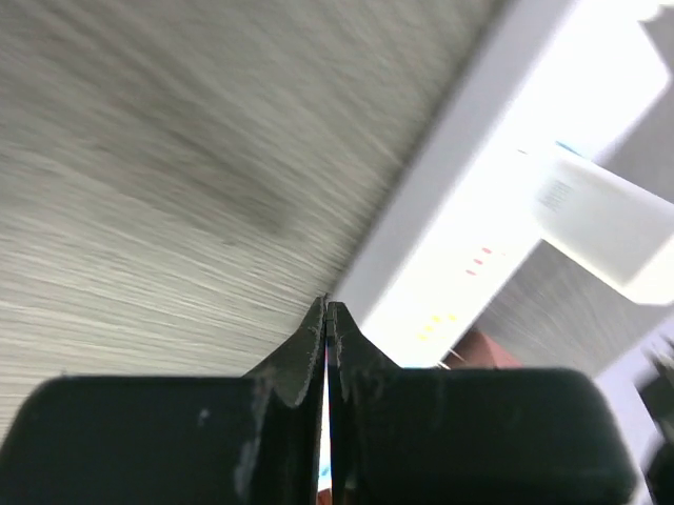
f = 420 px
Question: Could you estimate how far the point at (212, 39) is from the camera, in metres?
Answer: 0.105 m

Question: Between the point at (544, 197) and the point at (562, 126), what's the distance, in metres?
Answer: 0.027 m

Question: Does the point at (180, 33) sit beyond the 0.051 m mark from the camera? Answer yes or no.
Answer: Yes

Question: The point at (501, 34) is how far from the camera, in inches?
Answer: 5.4 in

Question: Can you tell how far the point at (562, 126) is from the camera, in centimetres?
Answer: 15.1 cm

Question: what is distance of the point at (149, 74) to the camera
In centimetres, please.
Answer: 10.3 cm

